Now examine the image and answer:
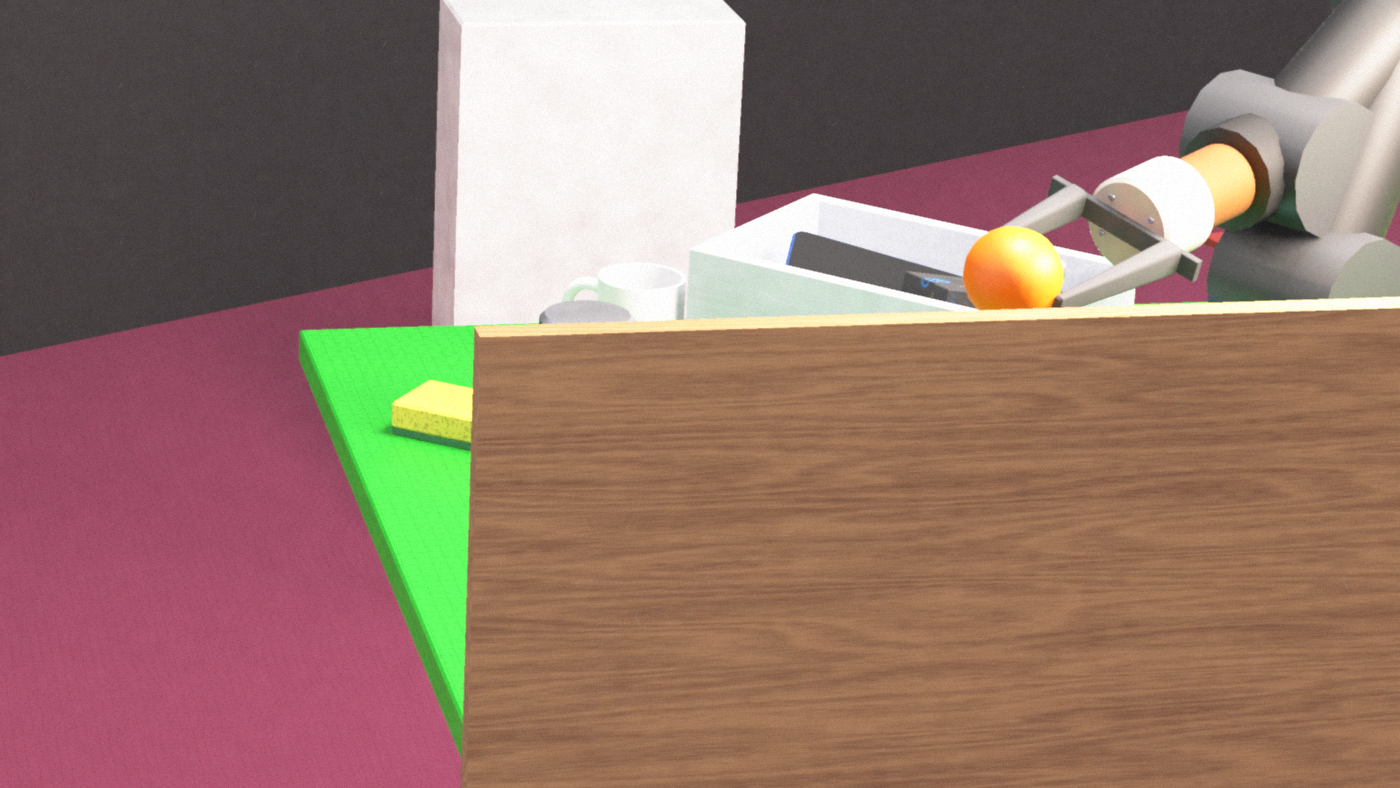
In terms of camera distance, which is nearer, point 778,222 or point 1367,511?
point 1367,511

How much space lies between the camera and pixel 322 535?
5039 mm

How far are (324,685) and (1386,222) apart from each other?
7.432 feet

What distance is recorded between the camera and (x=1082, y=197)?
2.465m

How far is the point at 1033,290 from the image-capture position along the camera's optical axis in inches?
92.18

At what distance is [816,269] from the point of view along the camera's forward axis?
2882 millimetres

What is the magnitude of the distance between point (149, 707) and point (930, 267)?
6.081 ft

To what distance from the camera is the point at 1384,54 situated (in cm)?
255.6

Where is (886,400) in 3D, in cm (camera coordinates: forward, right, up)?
(221.6, 11.5, -0.4)

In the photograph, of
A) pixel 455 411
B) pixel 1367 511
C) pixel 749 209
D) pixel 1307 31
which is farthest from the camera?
pixel 1307 31

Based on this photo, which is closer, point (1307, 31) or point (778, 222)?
point (778, 222)

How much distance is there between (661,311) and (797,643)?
671 mm

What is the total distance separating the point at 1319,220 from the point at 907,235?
0.502m

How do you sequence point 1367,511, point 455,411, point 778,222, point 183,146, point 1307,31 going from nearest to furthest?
point 1367,511 → point 455,411 → point 778,222 → point 183,146 → point 1307,31

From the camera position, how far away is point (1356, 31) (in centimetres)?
256.1

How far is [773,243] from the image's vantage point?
116.52 inches

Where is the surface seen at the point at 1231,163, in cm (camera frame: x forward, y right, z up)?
(251.1, 37.1, 16.1)

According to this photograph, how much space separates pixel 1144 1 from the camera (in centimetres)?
724.5

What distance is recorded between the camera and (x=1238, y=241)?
259.3 centimetres

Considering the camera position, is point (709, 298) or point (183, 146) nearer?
point (709, 298)

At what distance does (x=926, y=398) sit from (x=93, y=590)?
9.113 ft

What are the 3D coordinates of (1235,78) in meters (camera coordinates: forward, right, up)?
(2.592, 0.386, 0.228)

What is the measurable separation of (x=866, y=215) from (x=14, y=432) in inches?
104.04
